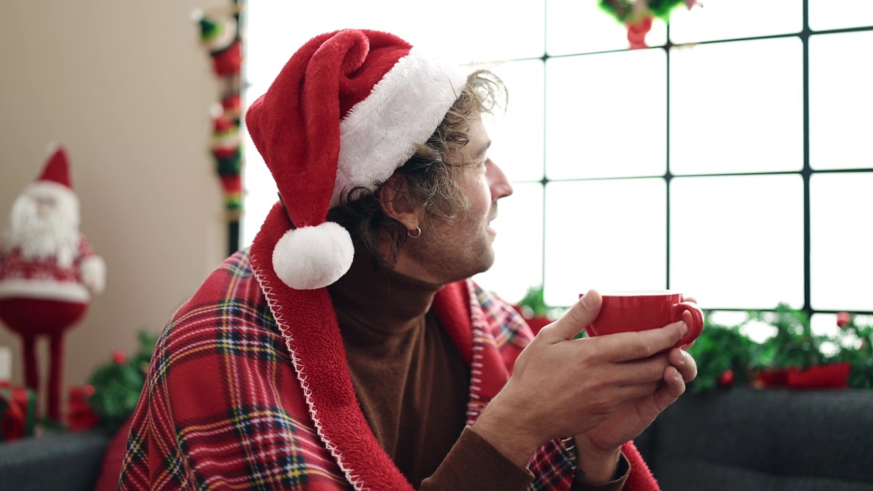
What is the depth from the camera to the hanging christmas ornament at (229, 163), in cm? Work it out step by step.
Edges: (225, 120), (229, 208)
Real size across the view ≈ 31.0 cm
Apparent size = √((229 − 225)² + (208 − 120)²) = 88 px
Focal length ≈ 700 px
Depth = focal length × real size / apparent size = 700 × 31.0 / 88 = 246.6 cm
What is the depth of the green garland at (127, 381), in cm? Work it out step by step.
Edges: (144, 329), (108, 430)
Real size across the view ≈ 30.5 cm
Apparent size = √((144 − 108)² + (430 − 329)²) = 107 px
Depth = focal length × real size / apparent size = 700 × 30.5 / 107 = 199.5 cm
